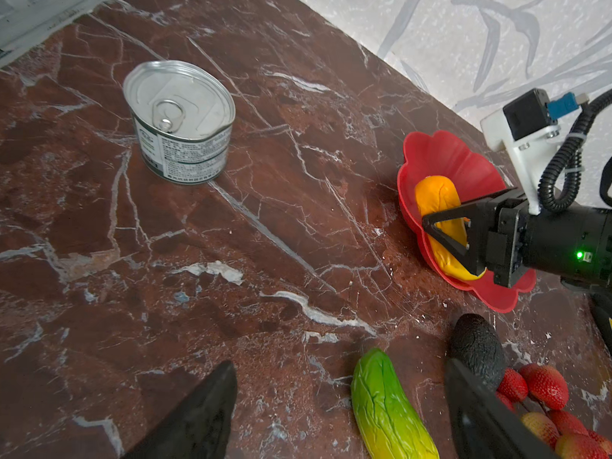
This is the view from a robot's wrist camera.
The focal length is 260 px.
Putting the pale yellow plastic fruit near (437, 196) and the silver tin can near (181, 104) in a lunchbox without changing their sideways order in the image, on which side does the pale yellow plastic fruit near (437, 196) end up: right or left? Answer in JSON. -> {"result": "right"}
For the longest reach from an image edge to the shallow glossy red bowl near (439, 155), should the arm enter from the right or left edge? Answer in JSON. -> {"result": "left"}
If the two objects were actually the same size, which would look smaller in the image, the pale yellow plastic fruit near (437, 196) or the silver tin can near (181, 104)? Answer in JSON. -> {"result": "the pale yellow plastic fruit"}
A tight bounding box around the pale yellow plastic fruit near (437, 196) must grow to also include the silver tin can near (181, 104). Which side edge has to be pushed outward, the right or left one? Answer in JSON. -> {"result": "left"}
